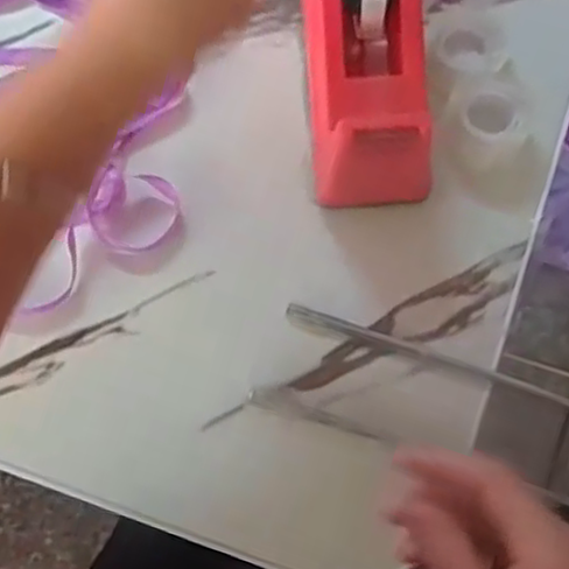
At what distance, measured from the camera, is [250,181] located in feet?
1.44

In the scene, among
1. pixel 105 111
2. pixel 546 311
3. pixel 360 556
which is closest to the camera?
pixel 105 111

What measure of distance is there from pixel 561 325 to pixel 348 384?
0.88 meters

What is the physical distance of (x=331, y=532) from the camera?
0.37 metres

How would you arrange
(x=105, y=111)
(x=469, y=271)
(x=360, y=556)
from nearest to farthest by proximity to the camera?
(x=105, y=111) < (x=360, y=556) < (x=469, y=271)

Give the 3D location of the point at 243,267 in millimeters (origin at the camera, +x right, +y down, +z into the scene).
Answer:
(-23, -9, 423)

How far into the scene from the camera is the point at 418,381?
40.1 cm

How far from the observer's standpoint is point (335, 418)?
0.39 meters

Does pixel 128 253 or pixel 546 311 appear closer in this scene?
pixel 128 253

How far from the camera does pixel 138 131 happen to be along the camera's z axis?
44.3 cm

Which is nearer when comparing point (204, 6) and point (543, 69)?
point (204, 6)

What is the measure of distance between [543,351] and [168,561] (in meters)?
0.82

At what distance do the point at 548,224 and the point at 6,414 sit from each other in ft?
2.07

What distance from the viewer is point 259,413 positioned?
0.40 m

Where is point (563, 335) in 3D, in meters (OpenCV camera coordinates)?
(0.425, 0.079, 1.186)

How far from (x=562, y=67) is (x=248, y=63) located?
0.590ft

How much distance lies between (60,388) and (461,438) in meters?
0.21

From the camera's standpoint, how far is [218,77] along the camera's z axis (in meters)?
0.46

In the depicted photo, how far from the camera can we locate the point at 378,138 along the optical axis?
1.222ft

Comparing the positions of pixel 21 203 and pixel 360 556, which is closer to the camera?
pixel 21 203

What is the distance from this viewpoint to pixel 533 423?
1.16 metres

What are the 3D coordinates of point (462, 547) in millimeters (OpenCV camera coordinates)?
(71, 105, 303)

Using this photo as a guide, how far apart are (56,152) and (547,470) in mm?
1037
